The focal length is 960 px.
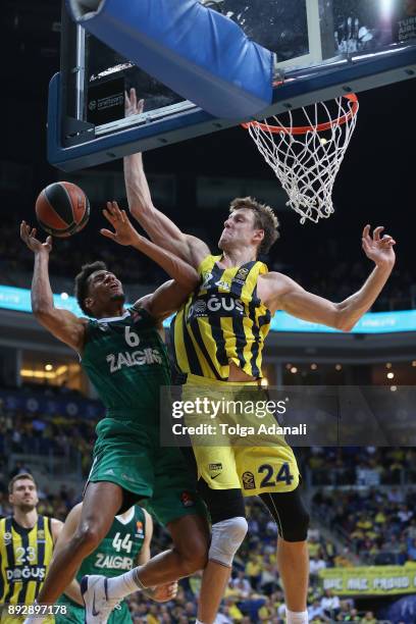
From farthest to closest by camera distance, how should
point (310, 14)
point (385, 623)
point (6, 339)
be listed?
1. point (6, 339)
2. point (385, 623)
3. point (310, 14)

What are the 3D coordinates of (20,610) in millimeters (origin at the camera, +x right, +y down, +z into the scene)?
(-986, 1572, 5059)

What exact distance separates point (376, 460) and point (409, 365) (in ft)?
13.6

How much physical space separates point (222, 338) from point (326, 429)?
275cm

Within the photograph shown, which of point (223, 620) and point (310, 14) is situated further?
point (223, 620)

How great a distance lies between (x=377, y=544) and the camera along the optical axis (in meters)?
18.4

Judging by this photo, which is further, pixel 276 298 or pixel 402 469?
pixel 402 469

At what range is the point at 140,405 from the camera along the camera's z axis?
17.6ft

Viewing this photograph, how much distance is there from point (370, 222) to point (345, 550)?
10.9 meters

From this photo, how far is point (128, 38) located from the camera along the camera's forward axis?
435cm

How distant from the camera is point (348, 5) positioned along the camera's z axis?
197 inches

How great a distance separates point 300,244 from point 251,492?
22.6m

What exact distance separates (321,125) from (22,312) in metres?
16.1

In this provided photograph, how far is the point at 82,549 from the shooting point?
489 centimetres

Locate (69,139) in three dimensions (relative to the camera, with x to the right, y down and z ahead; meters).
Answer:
(-0.82, -1.03, 5.72)

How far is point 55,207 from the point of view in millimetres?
5680

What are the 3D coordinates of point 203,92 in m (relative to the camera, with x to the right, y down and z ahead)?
(-0.02, -1.10, 4.82)

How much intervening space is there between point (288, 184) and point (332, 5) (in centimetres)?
178

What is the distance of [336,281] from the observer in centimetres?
2595

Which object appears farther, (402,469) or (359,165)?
(359,165)

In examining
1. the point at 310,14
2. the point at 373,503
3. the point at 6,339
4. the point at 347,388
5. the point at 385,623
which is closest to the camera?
the point at 310,14

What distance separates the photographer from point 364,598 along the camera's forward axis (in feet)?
55.2

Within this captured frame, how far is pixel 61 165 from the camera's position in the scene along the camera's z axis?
18.9 feet
